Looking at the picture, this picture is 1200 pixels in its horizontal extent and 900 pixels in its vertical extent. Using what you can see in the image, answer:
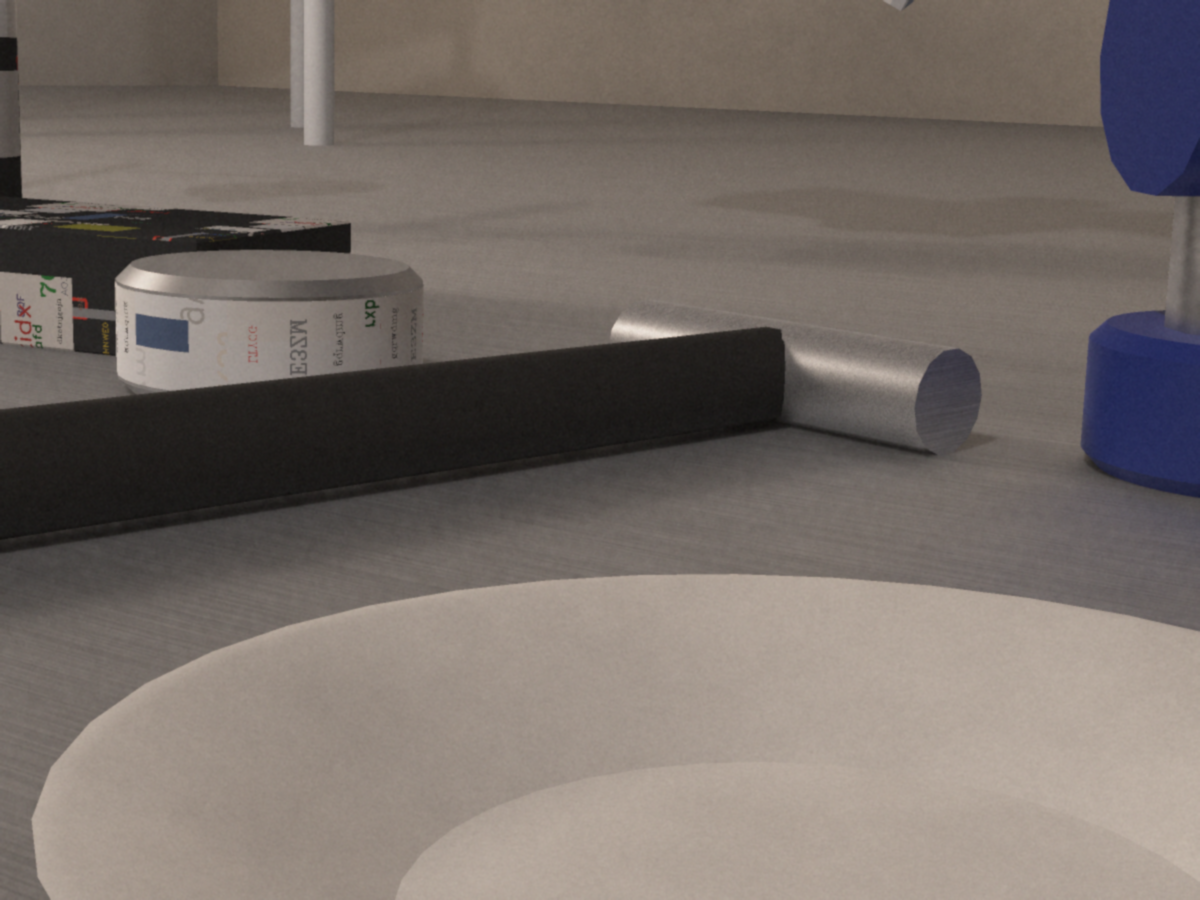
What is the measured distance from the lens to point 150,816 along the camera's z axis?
0.21 meters

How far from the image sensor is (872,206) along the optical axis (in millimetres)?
1296

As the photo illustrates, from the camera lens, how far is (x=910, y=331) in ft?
2.34

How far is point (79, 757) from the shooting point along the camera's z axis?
0.706 feet

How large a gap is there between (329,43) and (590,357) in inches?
56.08

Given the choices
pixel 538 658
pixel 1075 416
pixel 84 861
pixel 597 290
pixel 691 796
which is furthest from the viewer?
pixel 597 290

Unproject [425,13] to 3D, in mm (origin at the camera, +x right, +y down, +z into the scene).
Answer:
(-324, -809, 3680)

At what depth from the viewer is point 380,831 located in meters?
0.23

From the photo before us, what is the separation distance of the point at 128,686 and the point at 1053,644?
138 millimetres

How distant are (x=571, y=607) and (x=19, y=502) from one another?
0.452 ft

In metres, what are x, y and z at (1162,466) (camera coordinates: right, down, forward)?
(0.129, 0.004, 0.454)

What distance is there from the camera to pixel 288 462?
0.41 meters

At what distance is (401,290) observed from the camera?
1.768 ft

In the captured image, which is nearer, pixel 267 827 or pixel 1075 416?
pixel 267 827

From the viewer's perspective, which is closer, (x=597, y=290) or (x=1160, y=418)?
(x=1160, y=418)

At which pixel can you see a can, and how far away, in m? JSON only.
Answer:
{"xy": [263, 317], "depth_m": 0.516}

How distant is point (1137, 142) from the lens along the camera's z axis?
0.47 m

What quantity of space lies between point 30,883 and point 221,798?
2.8 centimetres
